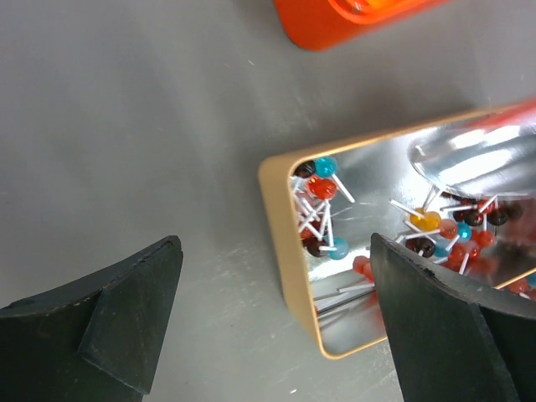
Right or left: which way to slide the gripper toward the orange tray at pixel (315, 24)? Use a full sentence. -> From the hand's current position, the orange tray at pixel (315, 24) is to the right.
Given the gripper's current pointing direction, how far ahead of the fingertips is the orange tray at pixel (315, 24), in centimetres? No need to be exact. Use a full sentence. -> In the gripper's forward direction, the gap from the tips to the orange tray at pixel (315, 24) measures 10 cm.
